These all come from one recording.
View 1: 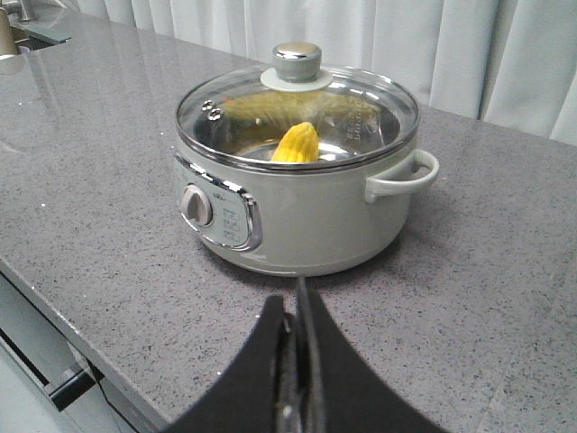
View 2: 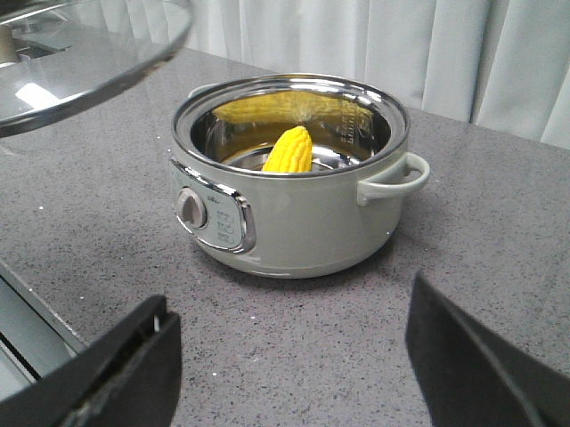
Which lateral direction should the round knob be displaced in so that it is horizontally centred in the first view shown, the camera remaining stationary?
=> Right
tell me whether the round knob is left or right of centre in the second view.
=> Left
